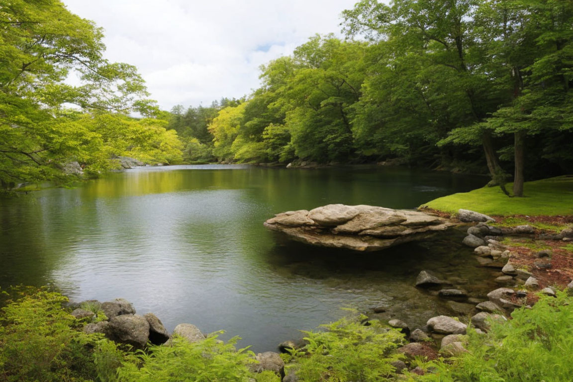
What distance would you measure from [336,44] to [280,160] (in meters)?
23.2

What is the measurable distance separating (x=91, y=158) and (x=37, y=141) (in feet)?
5.87

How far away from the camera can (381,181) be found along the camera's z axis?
31.8 metres

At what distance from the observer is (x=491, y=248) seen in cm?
1210

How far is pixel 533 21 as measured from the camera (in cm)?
1545

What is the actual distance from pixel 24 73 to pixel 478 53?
22479 mm

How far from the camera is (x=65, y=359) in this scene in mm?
4656

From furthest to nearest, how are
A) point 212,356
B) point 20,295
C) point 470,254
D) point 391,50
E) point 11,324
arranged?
point 391,50 → point 470,254 → point 20,295 → point 11,324 → point 212,356

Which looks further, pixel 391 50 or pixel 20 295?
pixel 391 50

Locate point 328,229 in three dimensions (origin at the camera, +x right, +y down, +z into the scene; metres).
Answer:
(1.76, 1.61, 13.61)

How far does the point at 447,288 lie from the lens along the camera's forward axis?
9.34m

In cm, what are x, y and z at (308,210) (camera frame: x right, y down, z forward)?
(132, 114, 1939)

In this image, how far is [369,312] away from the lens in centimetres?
818

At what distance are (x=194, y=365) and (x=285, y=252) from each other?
9751 millimetres

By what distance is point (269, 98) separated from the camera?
61.9m

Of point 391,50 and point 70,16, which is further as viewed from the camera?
point 391,50

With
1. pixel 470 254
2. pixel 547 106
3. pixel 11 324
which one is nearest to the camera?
pixel 11 324

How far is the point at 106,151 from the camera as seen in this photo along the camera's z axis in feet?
44.9

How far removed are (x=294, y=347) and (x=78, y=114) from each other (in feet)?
43.0

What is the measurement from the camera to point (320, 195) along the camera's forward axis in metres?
24.8

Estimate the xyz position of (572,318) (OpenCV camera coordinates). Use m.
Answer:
(3.72, 1.66, 4.23)

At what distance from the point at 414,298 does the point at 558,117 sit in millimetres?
12434

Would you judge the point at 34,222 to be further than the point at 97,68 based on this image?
Yes
